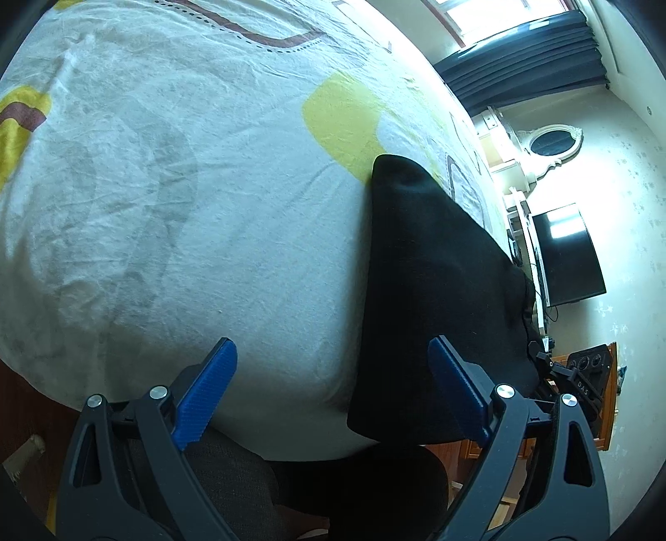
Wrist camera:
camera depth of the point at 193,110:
125 millimeters
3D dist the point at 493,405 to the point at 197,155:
183 millimeters
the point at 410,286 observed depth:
181 millimeters
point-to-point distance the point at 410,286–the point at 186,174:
165 millimeters
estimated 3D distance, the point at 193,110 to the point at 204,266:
106 millimeters
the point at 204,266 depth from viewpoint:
120 millimeters
